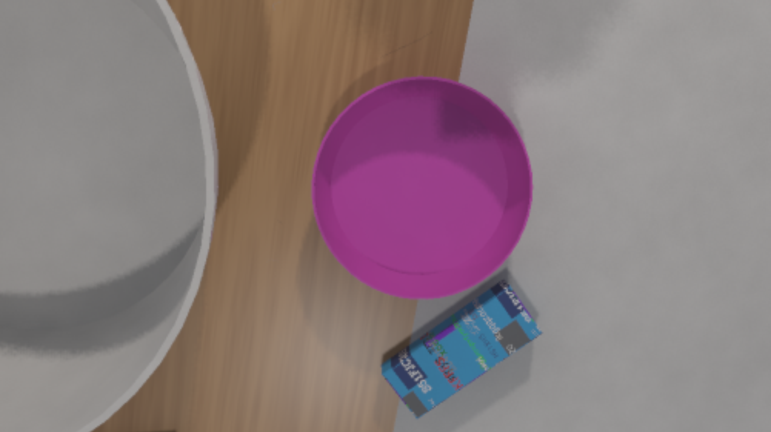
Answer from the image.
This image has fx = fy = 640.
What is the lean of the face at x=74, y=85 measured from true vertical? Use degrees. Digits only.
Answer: 90
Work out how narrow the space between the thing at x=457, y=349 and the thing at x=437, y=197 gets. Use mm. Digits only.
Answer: 13
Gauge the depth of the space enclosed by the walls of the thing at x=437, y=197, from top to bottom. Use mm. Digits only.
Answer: 17
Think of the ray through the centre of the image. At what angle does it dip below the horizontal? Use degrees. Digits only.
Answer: 82
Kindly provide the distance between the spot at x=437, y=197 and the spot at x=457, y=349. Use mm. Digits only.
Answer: 70
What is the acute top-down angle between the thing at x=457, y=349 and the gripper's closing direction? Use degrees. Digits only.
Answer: 34
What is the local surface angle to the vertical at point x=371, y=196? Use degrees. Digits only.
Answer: 90
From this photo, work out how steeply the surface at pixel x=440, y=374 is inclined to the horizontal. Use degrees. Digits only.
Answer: 0
